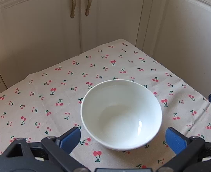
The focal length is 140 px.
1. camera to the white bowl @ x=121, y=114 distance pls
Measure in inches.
Depth: 9.3 inches.
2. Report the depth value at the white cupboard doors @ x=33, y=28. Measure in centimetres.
Depth: 44.5 centimetres.
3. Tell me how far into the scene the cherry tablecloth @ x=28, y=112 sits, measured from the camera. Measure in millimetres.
Around 238 millimetres.
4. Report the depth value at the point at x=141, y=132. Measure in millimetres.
Roughly 205 millimetres from the viewpoint.
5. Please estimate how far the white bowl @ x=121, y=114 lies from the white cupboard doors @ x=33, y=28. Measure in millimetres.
It comes to 436 millimetres.
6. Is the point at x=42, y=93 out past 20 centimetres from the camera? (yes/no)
Yes.
